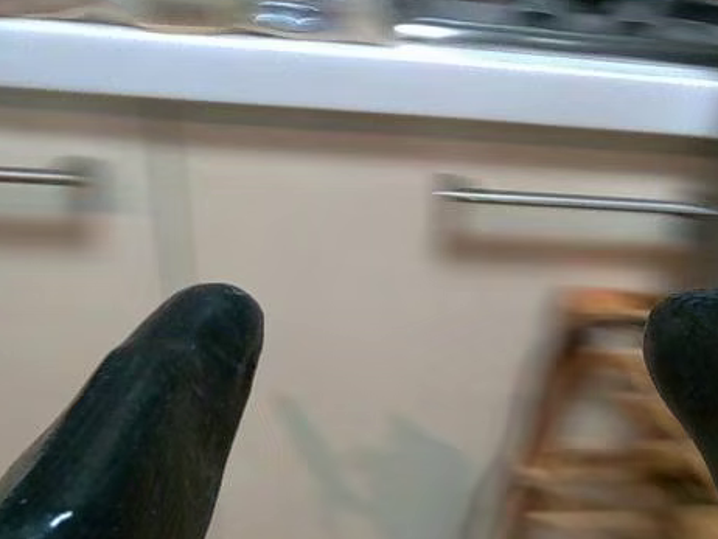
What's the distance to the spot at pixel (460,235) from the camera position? 44.8 cm
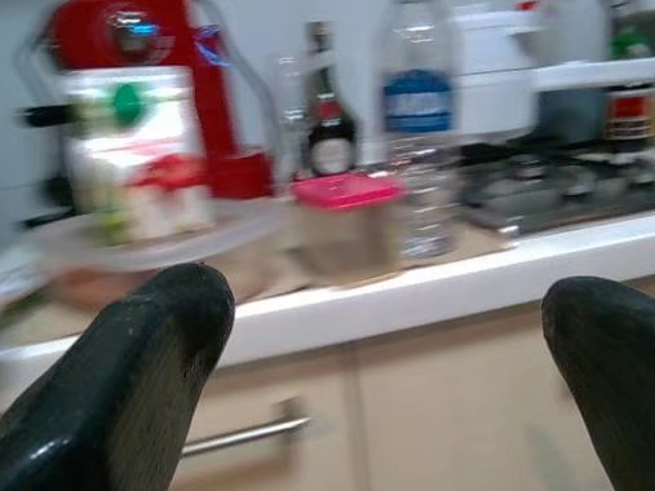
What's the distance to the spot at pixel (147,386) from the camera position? 6.8 cm
